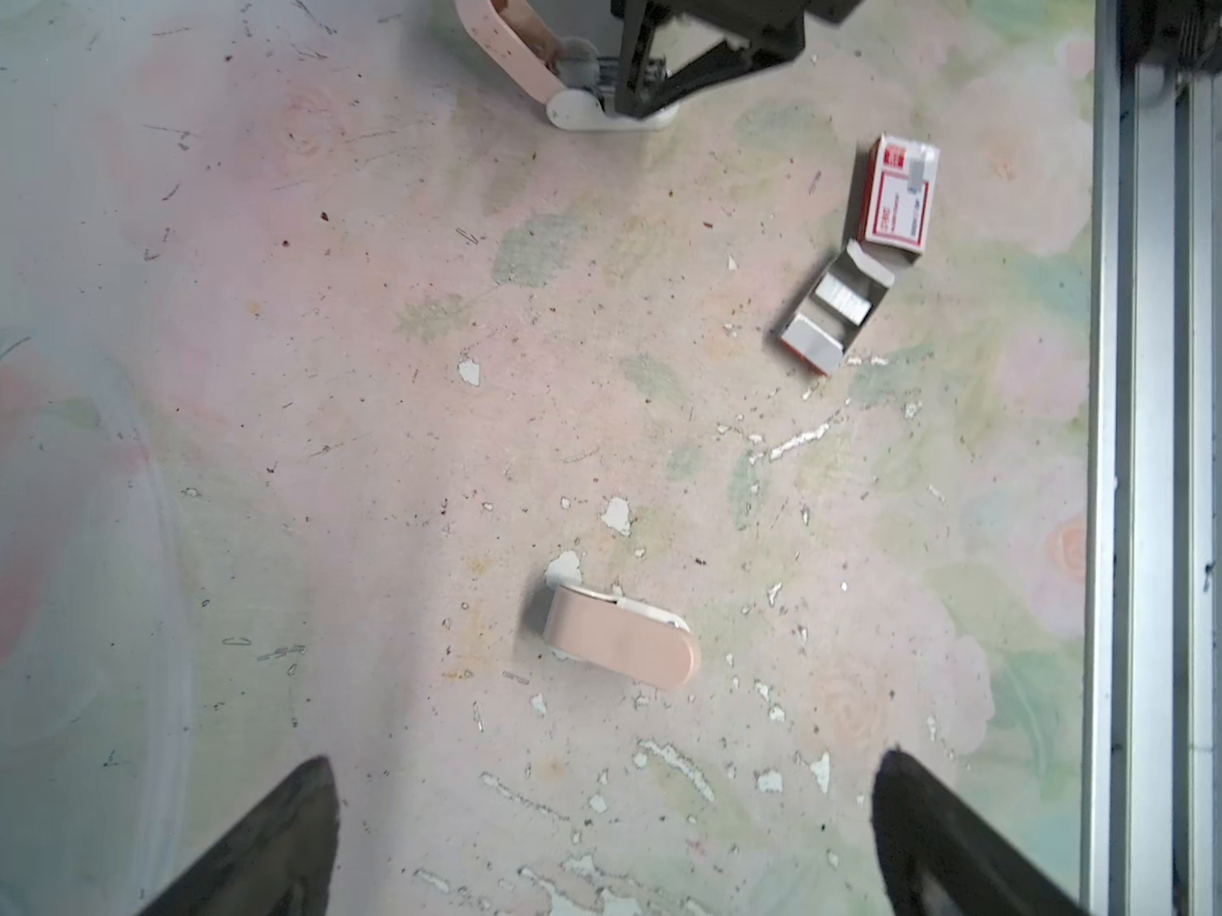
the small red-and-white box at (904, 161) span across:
3.3 cm
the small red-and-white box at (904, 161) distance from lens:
29.0 cm
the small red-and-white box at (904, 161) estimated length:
5.3 cm
